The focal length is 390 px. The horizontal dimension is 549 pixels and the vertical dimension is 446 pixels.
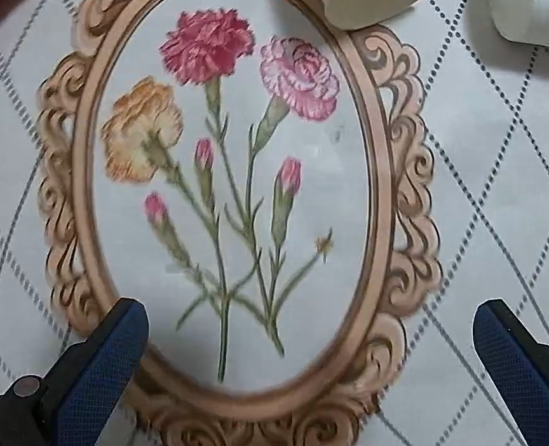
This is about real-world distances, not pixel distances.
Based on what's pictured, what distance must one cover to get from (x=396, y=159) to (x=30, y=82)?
205mm

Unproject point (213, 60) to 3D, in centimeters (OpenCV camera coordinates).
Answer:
(-3.2, -8.0, 18.1)

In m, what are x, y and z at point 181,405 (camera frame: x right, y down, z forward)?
(-0.051, 0.098, 0.191)

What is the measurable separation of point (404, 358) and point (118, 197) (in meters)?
0.168

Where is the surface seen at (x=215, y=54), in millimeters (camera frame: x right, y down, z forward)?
(-31, -83, 181)

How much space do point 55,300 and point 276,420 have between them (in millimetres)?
134

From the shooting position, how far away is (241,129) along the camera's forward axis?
182 millimetres

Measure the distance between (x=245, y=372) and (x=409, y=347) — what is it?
0.086m

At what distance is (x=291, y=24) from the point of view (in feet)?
0.592

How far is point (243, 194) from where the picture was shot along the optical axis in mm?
185

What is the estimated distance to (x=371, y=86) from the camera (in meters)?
0.182

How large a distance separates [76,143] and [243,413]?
16.5cm

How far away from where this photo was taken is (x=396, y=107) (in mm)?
183

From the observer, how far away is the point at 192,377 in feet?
0.624

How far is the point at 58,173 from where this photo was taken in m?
0.183

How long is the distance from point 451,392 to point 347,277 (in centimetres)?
9.7

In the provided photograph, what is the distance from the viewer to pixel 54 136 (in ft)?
0.596

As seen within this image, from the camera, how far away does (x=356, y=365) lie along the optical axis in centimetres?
19.1
